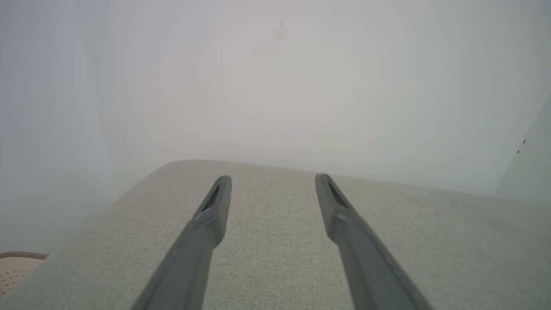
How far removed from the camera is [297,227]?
0.315 metres

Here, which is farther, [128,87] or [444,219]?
[128,87]

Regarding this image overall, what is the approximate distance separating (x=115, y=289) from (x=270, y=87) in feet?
1.678

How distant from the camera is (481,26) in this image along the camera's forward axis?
1.616ft

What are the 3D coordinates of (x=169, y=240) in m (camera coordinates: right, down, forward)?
(-0.140, 0.126, 0.282)

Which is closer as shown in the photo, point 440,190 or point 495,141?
point 440,190

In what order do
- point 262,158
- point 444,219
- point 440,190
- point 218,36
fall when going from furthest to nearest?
1. point 262,158
2. point 218,36
3. point 440,190
4. point 444,219

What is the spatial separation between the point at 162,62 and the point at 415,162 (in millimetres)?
799

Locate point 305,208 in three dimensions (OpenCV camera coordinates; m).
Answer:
(0.053, 0.103, 0.356)

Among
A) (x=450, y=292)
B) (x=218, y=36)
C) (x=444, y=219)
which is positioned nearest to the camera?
(x=450, y=292)

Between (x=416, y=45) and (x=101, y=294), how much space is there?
0.753m

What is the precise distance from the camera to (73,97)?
59.1cm

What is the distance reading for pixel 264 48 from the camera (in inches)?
21.49

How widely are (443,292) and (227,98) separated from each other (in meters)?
0.580

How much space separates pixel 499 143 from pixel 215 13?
915mm

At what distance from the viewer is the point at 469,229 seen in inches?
12.44

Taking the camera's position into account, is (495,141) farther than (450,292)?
Yes

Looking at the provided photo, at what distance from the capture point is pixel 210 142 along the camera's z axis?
0.655 metres

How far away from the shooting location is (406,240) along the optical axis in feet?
0.969

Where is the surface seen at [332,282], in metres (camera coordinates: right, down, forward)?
(0.067, 0.156, 0.239)

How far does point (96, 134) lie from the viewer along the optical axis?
2.141 feet

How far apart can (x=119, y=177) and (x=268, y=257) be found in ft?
2.275

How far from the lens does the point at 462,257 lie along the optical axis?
26.8 cm
